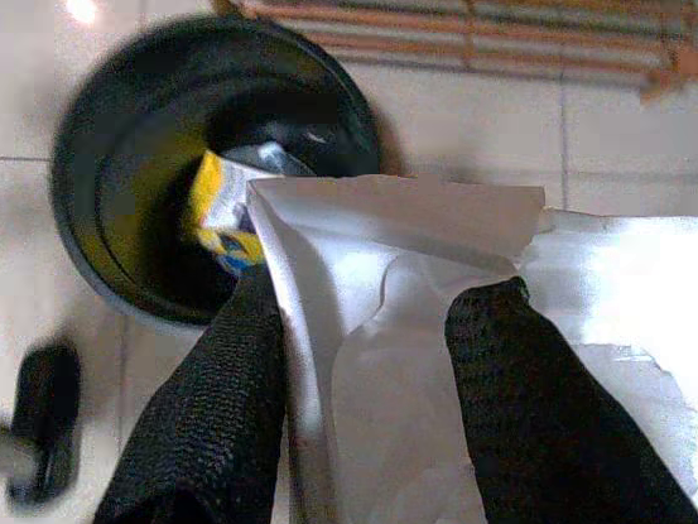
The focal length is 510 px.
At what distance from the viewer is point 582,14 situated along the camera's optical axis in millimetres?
643

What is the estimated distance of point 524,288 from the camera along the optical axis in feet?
0.291

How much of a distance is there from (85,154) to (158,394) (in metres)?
0.394

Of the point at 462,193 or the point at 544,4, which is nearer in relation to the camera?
the point at 462,193

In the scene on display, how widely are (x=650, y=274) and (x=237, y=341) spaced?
0.108 metres

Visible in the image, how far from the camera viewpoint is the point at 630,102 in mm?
664

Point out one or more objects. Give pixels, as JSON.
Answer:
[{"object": "white sheet", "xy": [438, 370]}]

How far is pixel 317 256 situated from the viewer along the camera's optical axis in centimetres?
9.6

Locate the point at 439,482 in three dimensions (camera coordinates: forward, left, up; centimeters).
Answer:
(8.8, -1.5, -3.8)

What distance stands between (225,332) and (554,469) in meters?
0.045

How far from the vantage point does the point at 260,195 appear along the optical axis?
9.6cm

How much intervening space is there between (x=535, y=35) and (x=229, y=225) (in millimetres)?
446

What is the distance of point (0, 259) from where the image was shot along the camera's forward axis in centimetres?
60.6

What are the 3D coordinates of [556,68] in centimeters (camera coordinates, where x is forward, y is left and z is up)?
(65.7, -26.6, 24.9)

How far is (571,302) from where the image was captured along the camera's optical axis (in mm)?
129

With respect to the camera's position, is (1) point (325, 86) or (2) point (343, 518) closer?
(2) point (343, 518)

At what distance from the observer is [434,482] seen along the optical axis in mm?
88

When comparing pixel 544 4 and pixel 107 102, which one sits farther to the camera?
pixel 544 4
